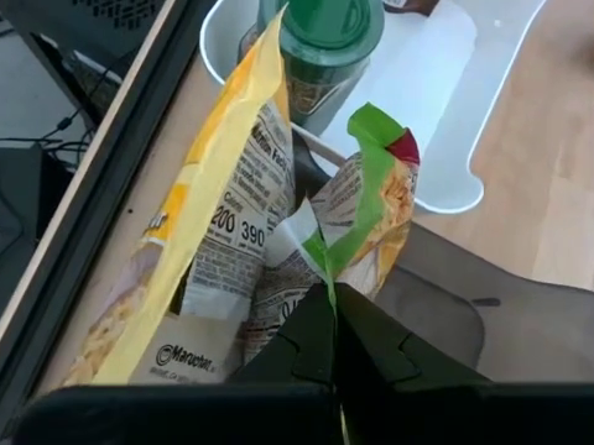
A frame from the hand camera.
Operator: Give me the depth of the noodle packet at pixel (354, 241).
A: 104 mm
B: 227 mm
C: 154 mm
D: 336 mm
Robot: A: 104 mm
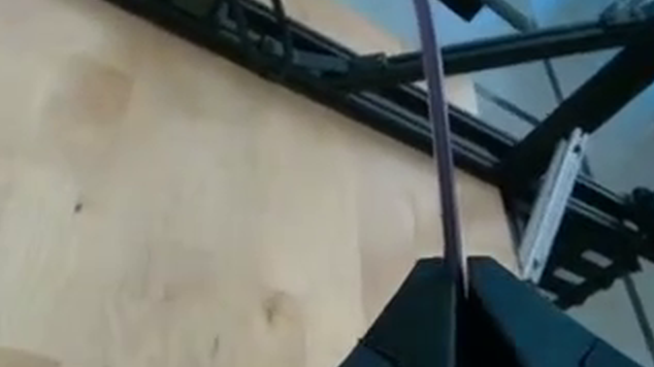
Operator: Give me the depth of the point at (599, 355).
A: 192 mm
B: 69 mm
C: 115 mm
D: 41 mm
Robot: B: 69 mm
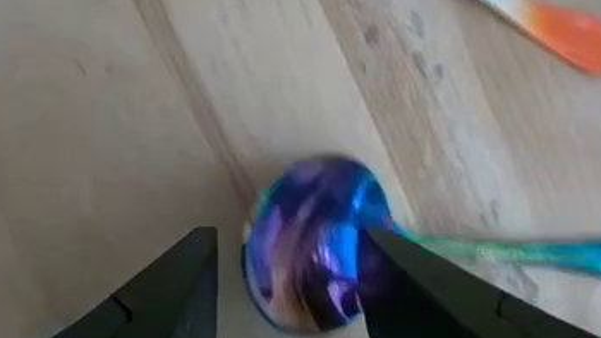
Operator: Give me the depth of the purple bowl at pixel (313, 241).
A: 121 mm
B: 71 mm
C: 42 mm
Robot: A: 121 mm
